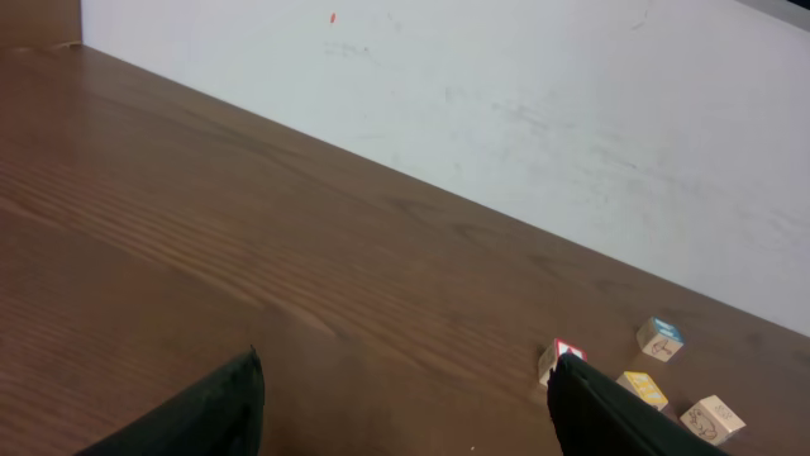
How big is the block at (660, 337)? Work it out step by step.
Actual size ≈ 4.0 cm
Edge pixels: (645, 353), (672, 326)
Size in the image = √((672 - 645)² + (353 - 326)²) = 38 px
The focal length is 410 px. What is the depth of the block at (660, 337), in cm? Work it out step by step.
Depth = focal length × actual size / size in the image = 410 × 4.0 / 38 = 43.2 cm
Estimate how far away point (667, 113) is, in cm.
52.5
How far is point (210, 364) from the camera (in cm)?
26.2
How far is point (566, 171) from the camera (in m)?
0.578
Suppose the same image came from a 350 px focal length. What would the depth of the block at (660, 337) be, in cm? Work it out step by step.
Depth = focal length × actual size / size in the image = 350 × 4.0 / 38 = 36.8 cm
